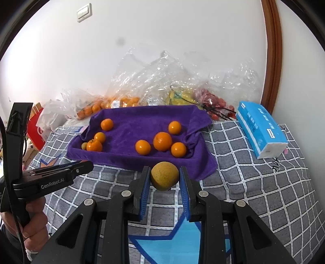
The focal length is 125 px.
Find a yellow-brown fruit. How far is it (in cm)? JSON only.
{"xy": [165, 175], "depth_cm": 10.5}
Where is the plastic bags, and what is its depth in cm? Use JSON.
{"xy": [154, 81], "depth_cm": 40.3}
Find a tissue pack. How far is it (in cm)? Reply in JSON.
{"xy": [262, 130], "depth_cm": 20.7}
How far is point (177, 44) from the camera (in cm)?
36.8
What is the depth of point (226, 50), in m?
0.349
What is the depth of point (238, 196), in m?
0.171
